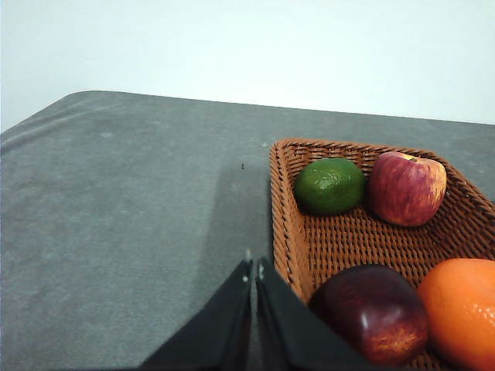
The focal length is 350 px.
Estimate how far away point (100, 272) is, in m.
0.288
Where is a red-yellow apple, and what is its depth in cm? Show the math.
Location: (407, 185)
Edge pixels: (398, 224), (413, 156)
Apparent size = √((413 - 398)² + (224 - 156)²) = 70 px
Actual size ≈ 6.8 cm
Distance = focal length · actual size / apparent size = 350 · 6.8 / 70 = 34.0 cm
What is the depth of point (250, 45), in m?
0.669
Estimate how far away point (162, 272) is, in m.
0.295
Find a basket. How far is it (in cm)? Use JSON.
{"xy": [313, 246], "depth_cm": 32.3}
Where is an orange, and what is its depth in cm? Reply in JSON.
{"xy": [456, 291], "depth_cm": 21.3}
